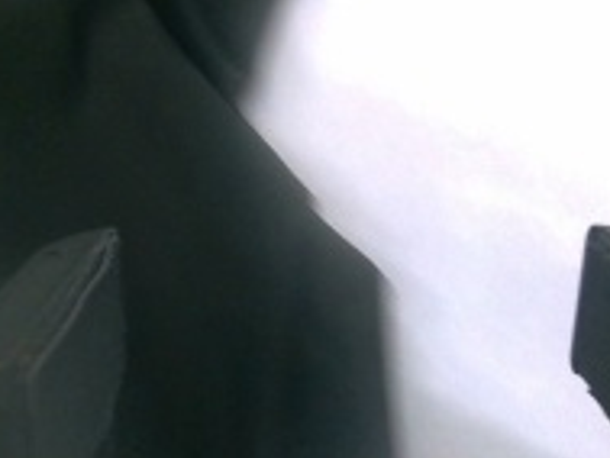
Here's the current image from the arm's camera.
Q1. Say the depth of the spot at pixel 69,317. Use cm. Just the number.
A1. 7.4

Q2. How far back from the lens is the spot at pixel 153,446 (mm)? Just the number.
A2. 171

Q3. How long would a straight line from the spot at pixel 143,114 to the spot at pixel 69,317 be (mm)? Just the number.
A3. 149

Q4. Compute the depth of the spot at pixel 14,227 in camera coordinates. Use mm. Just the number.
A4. 195

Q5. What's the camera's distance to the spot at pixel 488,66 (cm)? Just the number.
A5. 20.2

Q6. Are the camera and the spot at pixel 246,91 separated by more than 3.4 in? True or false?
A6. true

